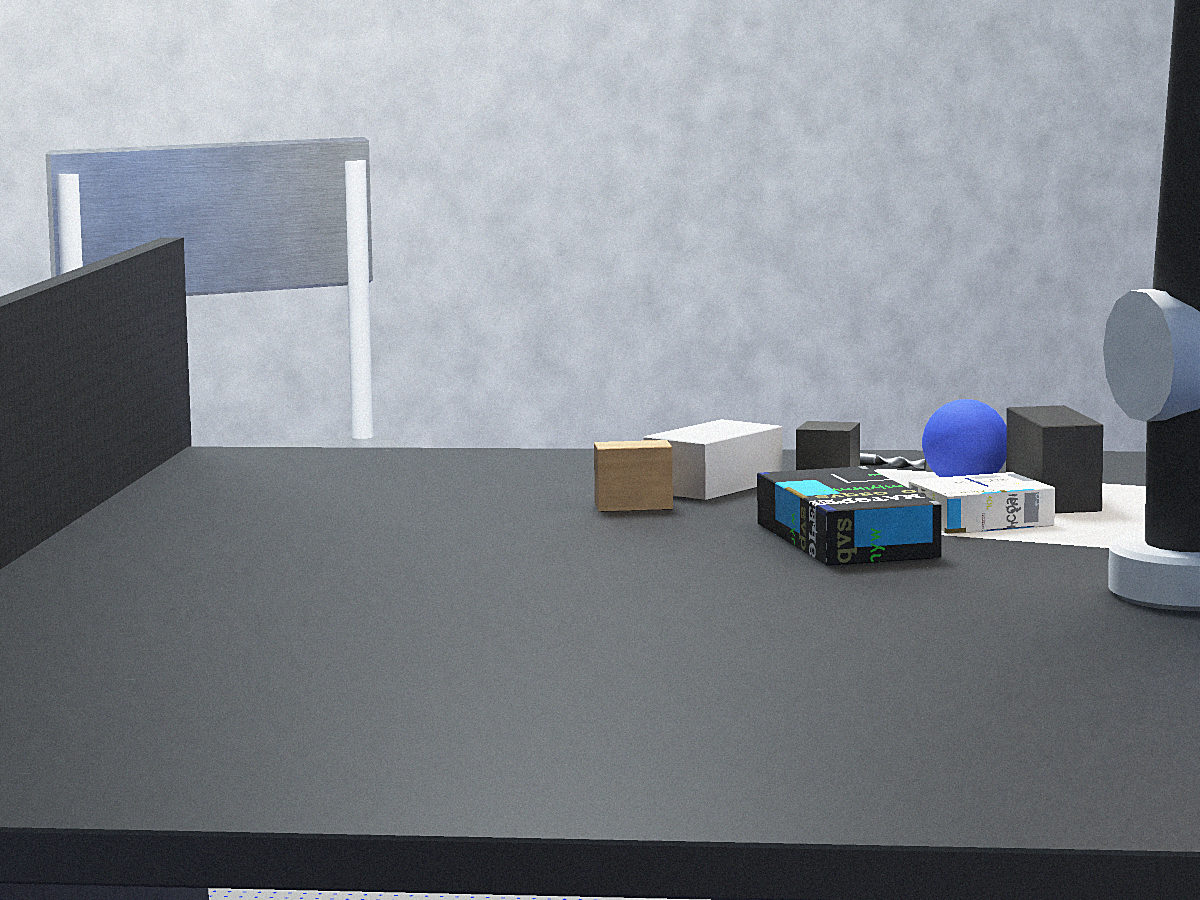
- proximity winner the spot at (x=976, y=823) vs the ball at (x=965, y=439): The spot at (x=976, y=823)
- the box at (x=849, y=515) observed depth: 207 centimeters
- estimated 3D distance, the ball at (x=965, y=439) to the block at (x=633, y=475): 27 centimeters
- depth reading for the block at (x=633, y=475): 229 centimeters
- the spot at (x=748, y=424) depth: 241 centimeters
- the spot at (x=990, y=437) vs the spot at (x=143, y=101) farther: The spot at (x=143, y=101)
